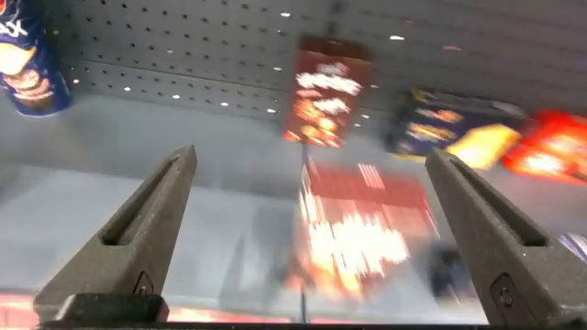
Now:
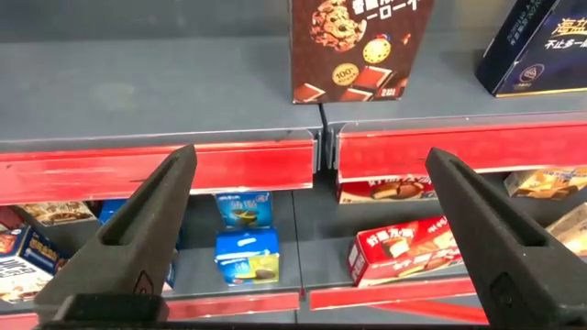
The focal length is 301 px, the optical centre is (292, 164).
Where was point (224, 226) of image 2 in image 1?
hidden
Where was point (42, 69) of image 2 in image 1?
[92, 208]
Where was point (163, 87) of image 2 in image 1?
[186, 248]
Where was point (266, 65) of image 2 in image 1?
[269, 235]
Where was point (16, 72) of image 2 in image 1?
[72, 209]
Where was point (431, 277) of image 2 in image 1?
out of view
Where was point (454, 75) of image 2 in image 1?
[411, 274]
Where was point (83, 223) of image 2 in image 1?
hidden
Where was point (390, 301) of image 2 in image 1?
out of view
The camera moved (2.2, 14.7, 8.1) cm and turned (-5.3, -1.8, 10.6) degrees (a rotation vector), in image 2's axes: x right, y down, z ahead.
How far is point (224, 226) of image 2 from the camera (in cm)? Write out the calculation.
Same point in image 1: hidden, so can't triangulate
Depth ≈ 60.8 cm
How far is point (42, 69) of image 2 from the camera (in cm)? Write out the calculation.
Same point in image 1: (92, 208)
Lens distortion: small
Corrected for the turn = (92, 208) rotated by (5.3, 1.8, -10.6) degrees = (117, 213)
Parallax in y = 213 − 69 = 144 px
Pixels from centre = 213 − 164 = 49 px
Depth = (focal length × move down − pixels from centre × move ahead) ÷ parallax = (301 × 14.7 − 49 × 8.1) ÷ 144 = (4424.7 − 396.9) ÷ 144 = 4027.8 ÷ 144 = 28.0 cm
